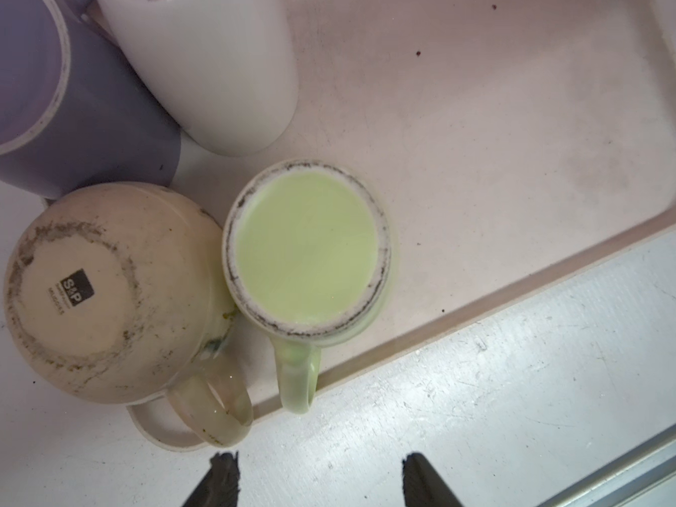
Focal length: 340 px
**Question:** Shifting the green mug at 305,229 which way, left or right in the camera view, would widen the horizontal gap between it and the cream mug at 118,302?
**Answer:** right

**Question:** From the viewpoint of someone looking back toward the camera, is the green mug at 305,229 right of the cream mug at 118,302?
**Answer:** no

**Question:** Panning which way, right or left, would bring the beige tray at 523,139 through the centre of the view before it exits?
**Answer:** right

